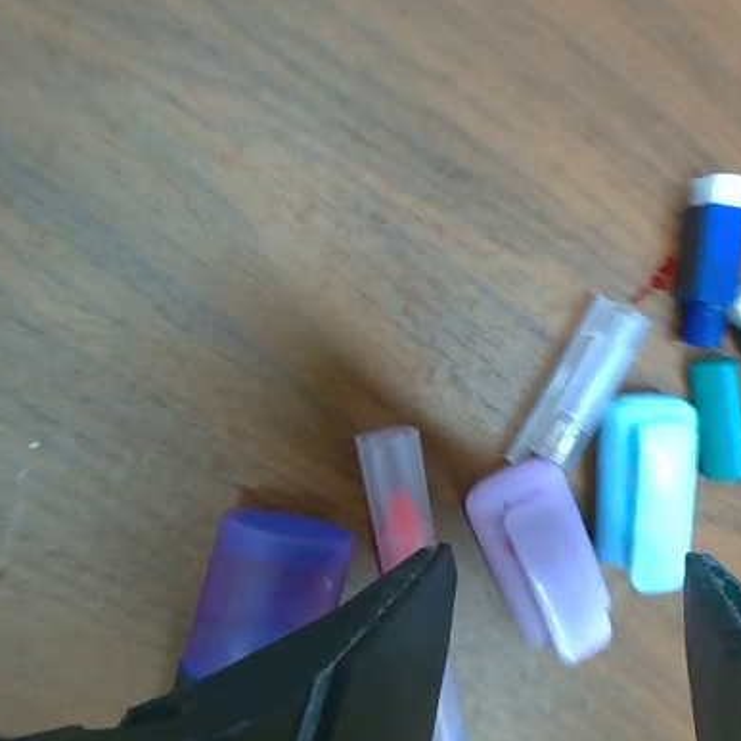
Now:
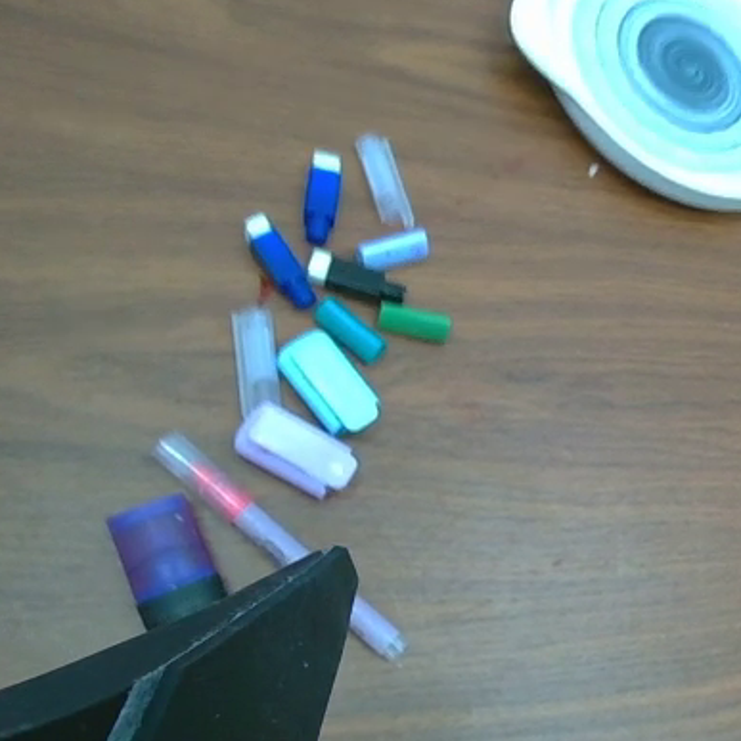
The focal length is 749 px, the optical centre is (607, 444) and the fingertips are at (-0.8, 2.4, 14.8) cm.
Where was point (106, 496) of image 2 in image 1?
[243, 455]
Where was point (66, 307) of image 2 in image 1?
[395, 110]
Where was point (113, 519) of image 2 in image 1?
[230, 521]
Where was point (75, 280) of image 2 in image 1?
[435, 73]
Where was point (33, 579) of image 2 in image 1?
[59, 517]
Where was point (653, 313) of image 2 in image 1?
out of view
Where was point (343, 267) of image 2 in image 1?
out of view
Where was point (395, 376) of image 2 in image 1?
[722, 510]
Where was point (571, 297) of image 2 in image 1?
out of view
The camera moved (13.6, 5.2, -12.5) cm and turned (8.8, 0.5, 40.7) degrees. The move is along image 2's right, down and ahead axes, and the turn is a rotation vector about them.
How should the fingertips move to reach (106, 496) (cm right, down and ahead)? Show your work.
Match in image 1: (243, 455)
Lens distortion: small
Corrected for the turn = (243, 455) rotated by (-8.8, -0.5, -40.7) degrees = (361, 811)
Shift in y = 811 − 496 = 315 px
Pixels from centre = 811 − 444 = 367 px
Depth = (focal length × move down − pixels from centre × move ahead) / shift = (749 × 5.2 − 367 × (-12.5)) / 315 = (3894.8 − (-4587.5)) / 315 = 8482.3 / 315 = 26.9 cm
Right of the camera ≈ -18.3 cm
Down from the camera ≈ 1.9 cm
Offset = (right, down, depth) − fingertips = (-18.3, 1.9, 26.9) − (-0.8, 2.4, 14.8) = (-17.5, -0.5, 12.1) cm
If I closed now, would that point be between the fingertips? no
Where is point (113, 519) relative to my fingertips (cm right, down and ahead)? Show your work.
Match in image 1: (230, 521)
Lens distortion: small
Corrected for the turn = (230, 521) rotated by (-8.8, -0.5, -40.7) degrees = (392, 878)
Shift in y = 878 − 519 = 359 px
Pixels from centre = 878 − 444 = 434 px
Depth = (focal length × move down − pixels from centre × move ahead) / shift = (749 × 5.2 − 434 × (-12.5)) / 359 = (3894.8 − (-5425)) / 359 = 9319.8 / 359 = 26.0 cm
Right of the camera ≈ -17.4 cm
Down from the camera ≈ 2.6 cm
Offset = (right, down, depth) − fingertips = (-17.4, 2.6, 26.0) − (-0.8, 2.4, 14.8) = (-16.6, 0.2, 11.2) cm
If I closed now, would that point be between the fingertips? no
